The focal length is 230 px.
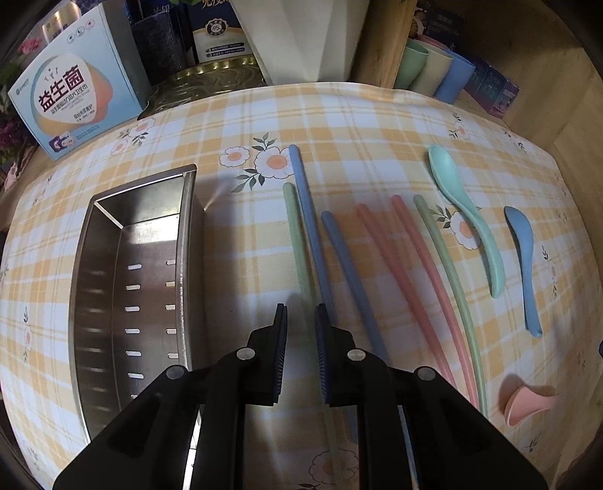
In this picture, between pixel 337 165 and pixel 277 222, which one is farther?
pixel 337 165

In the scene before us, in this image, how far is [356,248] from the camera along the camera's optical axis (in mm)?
155

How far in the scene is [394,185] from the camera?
18.0cm

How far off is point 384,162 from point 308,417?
0.683 ft

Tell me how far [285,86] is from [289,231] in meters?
0.197

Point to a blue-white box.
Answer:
[72,98]

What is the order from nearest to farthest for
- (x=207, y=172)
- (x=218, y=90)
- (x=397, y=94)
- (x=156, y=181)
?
(x=156, y=181) → (x=207, y=172) → (x=397, y=94) → (x=218, y=90)

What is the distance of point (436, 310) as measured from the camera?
13.8cm

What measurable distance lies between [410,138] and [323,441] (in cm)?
27.9

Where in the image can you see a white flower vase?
(302, 42)

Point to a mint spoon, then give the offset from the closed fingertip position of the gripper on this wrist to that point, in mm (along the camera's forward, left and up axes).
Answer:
(466, 209), offset (30, -143, 71)

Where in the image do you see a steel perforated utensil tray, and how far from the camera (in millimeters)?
[113,287], 134 millimeters

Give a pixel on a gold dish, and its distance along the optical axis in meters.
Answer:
(211,79), 0.304 meters

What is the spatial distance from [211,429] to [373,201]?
0.566ft

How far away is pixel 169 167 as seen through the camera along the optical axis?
0.598 ft

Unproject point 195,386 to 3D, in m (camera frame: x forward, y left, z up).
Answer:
(0.064, 0.036, -0.047)

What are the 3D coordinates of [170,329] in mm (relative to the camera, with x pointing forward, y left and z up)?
(127, 83, -51)

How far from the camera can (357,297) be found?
141 millimetres

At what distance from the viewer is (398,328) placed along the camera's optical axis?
13.3 cm

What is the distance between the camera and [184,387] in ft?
0.195

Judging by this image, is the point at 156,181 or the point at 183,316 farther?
the point at 156,181

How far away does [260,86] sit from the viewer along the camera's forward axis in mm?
288
